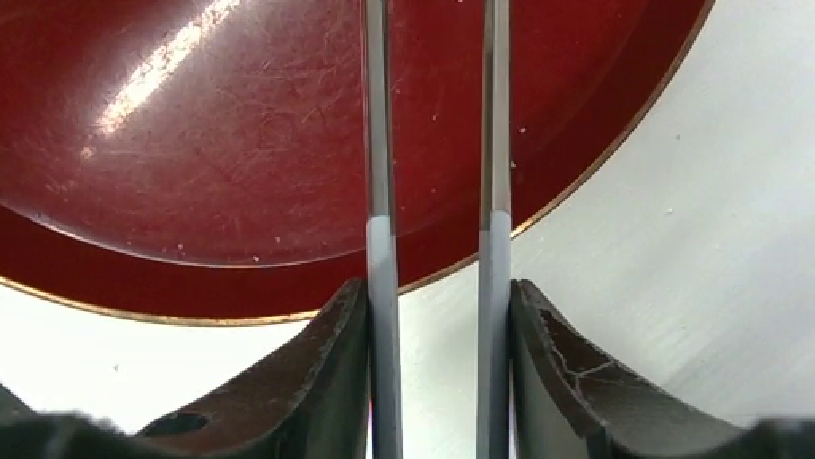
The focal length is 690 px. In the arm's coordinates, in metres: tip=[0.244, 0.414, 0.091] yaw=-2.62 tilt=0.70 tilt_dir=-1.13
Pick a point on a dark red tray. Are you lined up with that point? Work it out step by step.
Dark red tray: at (86, 117)
Spot straight below the gripper: (426, 223)
Error right in the image ≈ -0.105 m
Error up in the image ≈ 0.034 m
Image right, in the arm's axes = (cos(yaw), sin(yaw)) = (cos(-2.62), sin(-2.62)) = (-0.867, -0.498)
Image up, in the arm's axes = (-sin(yaw), cos(yaw)) = (0.498, -0.867)
Move = error right × image right + error up × image up = -0.105 × (-0.867, -0.498) + 0.034 × (0.498, -0.867) = (0.108, 0.023) m
Target = tip + move = (0.244, 0.414) + (0.108, 0.023) = (0.352, 0.437) m
Distance to move = √(0.108² + 0.023²) = 0.110 m
Lined up (within 0.02 m)? 0.110 ≥ 0.02, so no
